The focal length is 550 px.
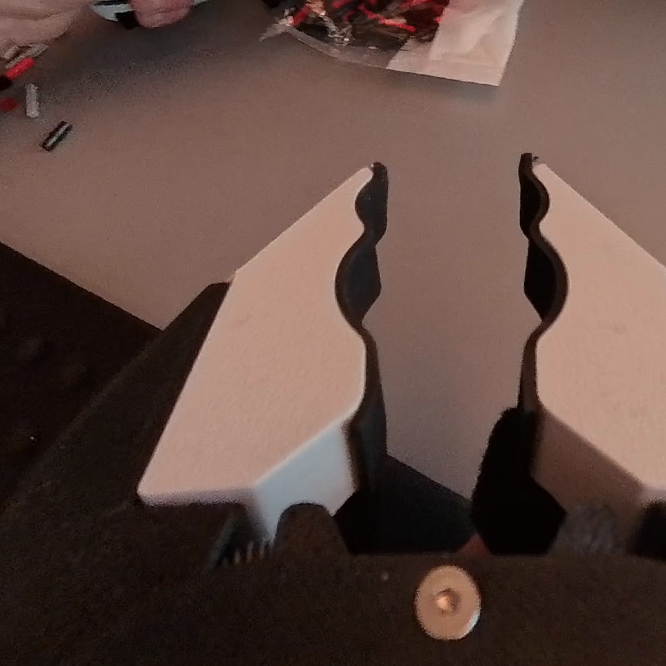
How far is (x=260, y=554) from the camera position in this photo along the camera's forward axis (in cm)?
7.6

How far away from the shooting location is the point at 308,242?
0.103 metres

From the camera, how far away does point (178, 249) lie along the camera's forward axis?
0.254 m

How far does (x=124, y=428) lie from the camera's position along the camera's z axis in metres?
0.080

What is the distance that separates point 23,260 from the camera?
0.855 feet

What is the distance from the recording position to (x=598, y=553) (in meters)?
0.058

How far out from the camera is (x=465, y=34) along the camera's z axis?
0.238 metres

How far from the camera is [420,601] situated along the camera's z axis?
0.055 meters

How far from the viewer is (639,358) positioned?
7.4cm

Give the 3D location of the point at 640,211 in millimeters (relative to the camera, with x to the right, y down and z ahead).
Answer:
(122, -48, 193)
